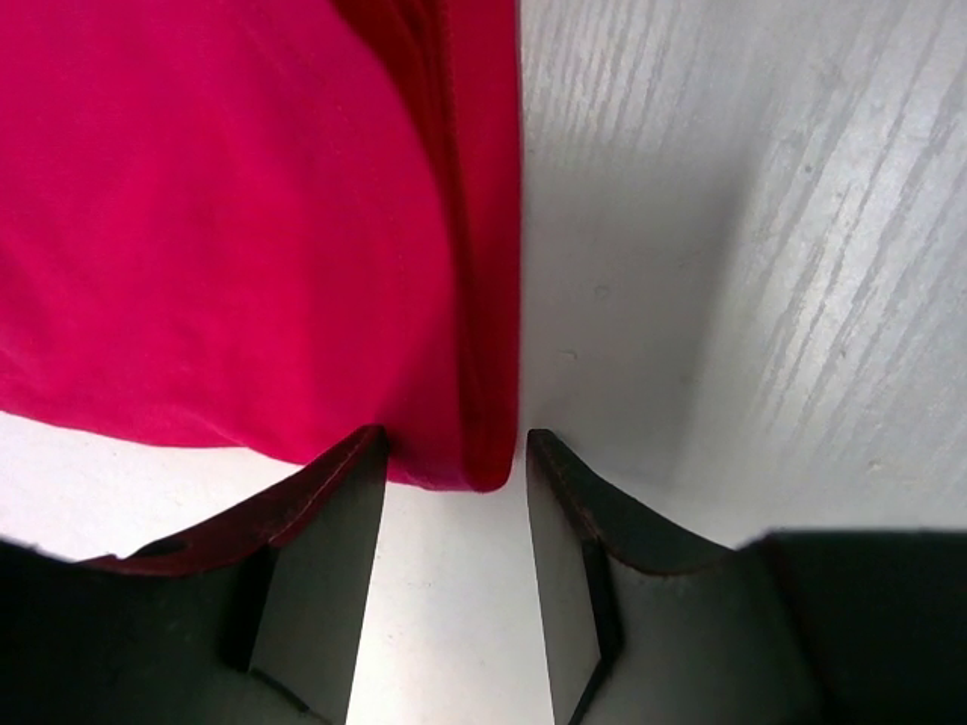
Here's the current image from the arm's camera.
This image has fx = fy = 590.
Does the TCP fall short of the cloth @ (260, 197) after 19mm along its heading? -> yep
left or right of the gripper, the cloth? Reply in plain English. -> I'm going with left.
